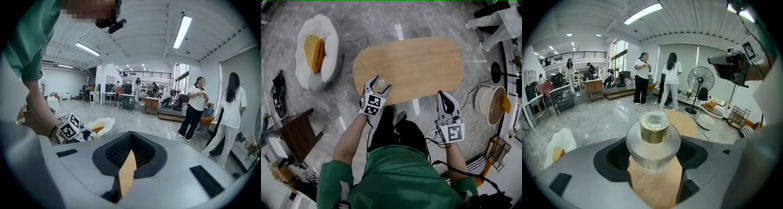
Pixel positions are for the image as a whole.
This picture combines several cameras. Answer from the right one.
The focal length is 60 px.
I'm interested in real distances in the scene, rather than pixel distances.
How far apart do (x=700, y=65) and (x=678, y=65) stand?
140.2 cm

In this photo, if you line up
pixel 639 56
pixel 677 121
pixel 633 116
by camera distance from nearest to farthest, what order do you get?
pixel 677 121
pixel 633 116
pixel 639 56

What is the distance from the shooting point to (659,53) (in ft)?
8.561

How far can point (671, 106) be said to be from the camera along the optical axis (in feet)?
7.416

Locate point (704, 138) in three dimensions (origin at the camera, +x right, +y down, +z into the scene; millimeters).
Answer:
(1108, 709, 955)

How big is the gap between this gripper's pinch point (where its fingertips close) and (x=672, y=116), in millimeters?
680

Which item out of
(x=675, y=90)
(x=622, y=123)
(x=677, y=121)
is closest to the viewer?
(x=677, y=121)

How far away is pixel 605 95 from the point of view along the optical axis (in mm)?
2217

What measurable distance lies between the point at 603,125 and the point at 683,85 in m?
3.064

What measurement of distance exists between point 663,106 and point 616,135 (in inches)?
61.45

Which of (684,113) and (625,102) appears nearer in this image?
(684,113)

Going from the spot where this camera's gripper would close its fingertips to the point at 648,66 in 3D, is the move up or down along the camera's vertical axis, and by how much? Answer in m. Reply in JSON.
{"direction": "up", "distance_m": 1.060}

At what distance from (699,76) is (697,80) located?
0.129 m

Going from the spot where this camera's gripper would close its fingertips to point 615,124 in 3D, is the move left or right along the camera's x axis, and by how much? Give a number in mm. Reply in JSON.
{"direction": "left", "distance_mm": 738}

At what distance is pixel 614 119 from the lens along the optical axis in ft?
4.023

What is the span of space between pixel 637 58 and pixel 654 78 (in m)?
1.751

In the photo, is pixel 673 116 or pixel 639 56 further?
pixel 639 56

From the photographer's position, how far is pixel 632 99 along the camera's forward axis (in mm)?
2410

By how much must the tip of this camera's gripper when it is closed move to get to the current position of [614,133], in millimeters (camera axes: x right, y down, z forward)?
(-649, 452, 799)

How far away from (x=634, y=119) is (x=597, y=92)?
218.6 cm

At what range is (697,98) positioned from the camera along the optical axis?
208.7 cm

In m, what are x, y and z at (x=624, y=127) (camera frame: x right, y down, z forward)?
(-0.531, 0.444, 1.078)

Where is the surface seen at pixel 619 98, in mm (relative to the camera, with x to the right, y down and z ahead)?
(-1340, -222, 2346)

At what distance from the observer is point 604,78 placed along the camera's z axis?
8.461 ft

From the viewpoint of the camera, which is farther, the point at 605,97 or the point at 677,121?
the point at 605,97

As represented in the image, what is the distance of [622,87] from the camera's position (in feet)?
10.410

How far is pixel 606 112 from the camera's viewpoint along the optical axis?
55.02 inches
